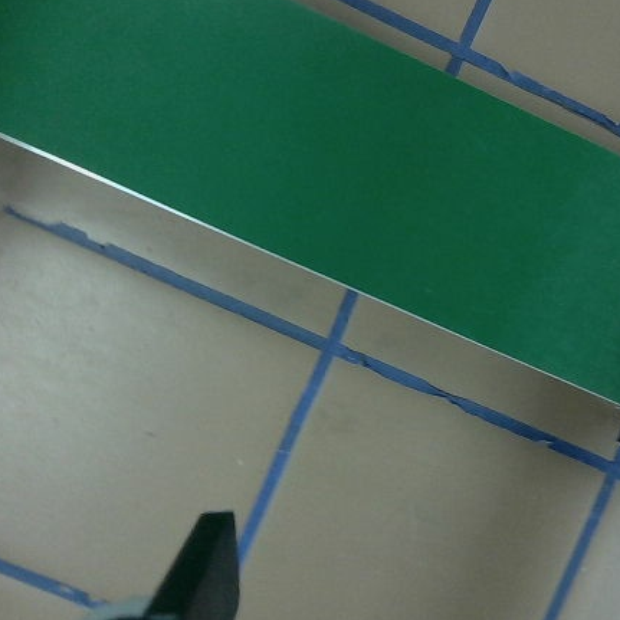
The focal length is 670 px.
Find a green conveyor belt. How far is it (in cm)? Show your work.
Pixel: (118, 53)
Edge pixels: (332, 276), (424, 67)
Size in the image = sqrt((424 - 332)^2 + (276 - 67)^2) = 228 px
True size ≈ 14.4 cm
Distance from the camera = focal length * true size / size in the image = 670 * 14.4 / 228 = 42.3 cm
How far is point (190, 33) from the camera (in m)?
0.408
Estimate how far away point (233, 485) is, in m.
0.486
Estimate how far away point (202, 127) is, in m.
0.410
